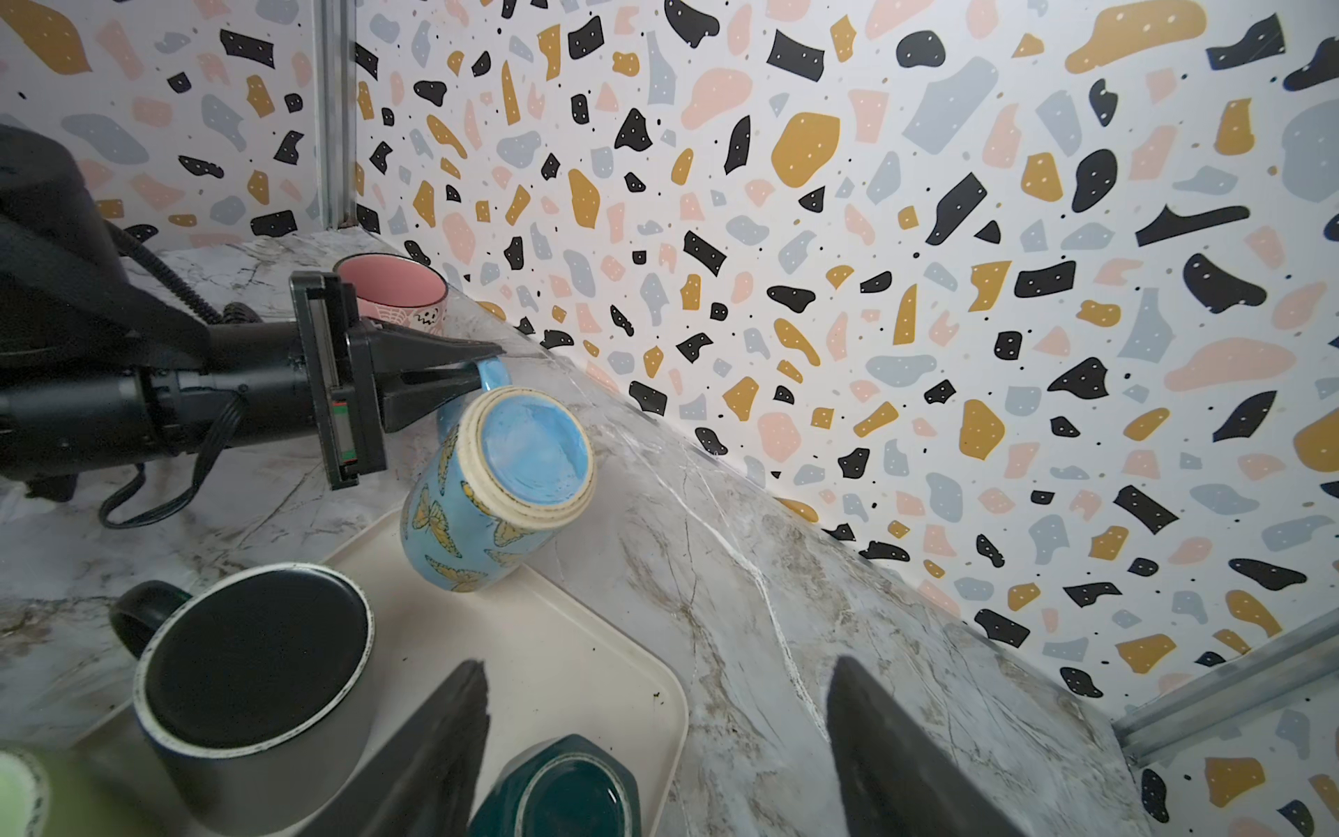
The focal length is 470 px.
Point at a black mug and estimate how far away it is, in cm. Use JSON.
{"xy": [253, 681], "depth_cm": 19.4}
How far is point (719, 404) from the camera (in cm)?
60.0
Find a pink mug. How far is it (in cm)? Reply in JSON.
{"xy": [402, 289], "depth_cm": 44.1}
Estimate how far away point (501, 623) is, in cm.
34.6
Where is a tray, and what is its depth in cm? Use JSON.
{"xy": [574, 678], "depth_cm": 33.6}
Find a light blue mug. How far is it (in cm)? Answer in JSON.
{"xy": [504, 486], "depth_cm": 23.8}
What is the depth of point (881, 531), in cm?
57.7
